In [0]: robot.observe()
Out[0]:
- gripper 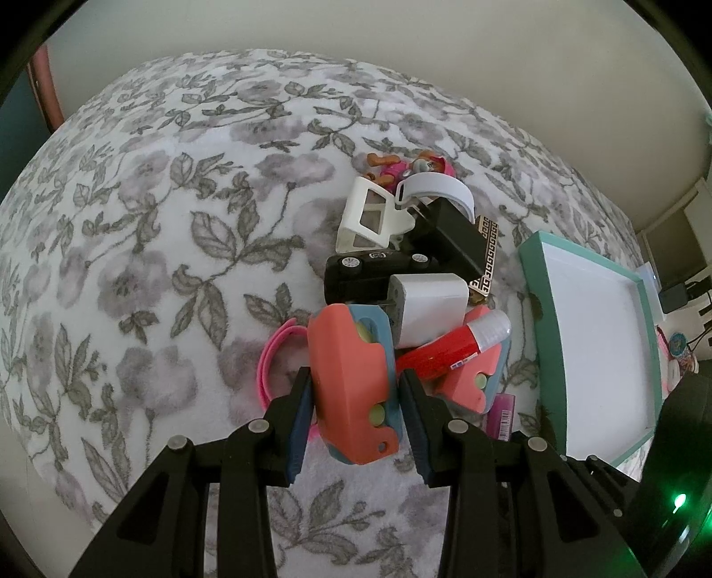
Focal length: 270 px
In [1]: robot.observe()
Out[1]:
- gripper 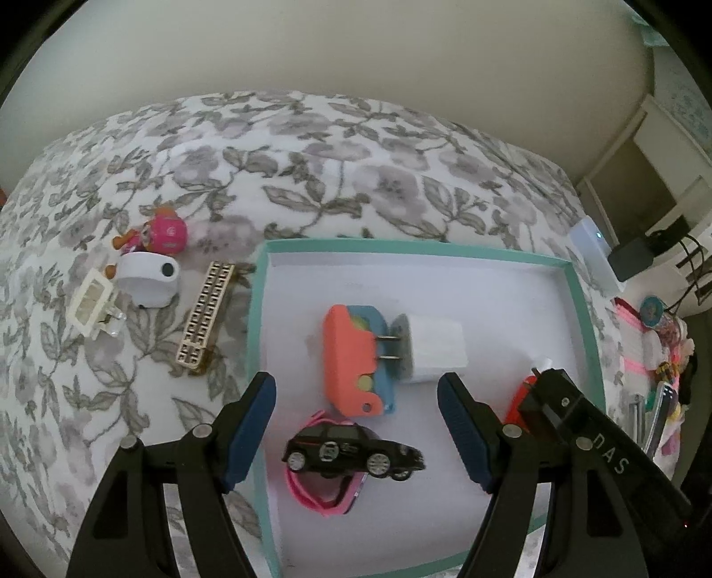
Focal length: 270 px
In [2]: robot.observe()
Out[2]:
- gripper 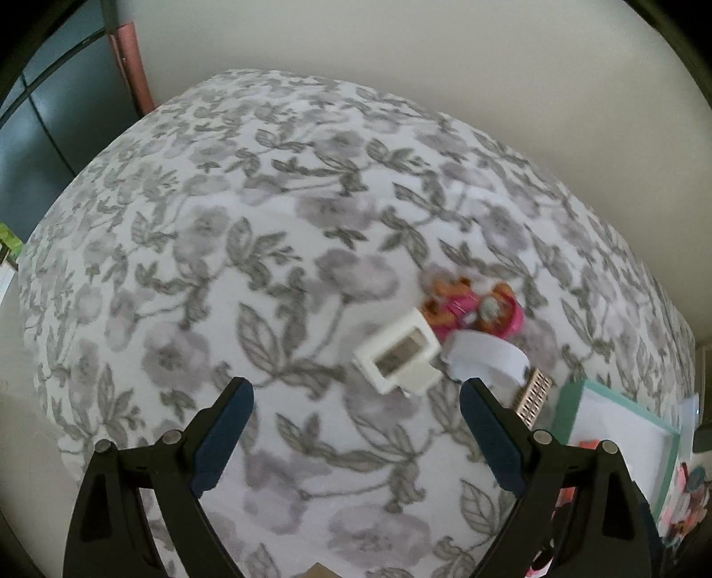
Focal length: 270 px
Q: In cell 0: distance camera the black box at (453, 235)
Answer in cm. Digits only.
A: 16.4
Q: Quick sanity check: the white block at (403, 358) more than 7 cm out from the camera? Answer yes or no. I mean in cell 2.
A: yes
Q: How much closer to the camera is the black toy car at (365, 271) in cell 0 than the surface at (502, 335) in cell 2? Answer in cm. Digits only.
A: 2.4
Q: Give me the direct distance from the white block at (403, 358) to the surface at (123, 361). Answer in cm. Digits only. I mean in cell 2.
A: 23.8
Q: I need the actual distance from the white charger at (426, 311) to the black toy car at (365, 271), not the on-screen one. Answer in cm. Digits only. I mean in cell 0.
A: 4.1
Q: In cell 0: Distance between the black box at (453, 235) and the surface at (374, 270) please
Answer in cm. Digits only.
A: 5.9
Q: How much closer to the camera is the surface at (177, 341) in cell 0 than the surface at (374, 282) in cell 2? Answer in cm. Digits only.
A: 6.9
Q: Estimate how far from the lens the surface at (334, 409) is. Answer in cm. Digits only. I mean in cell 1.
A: 16.4
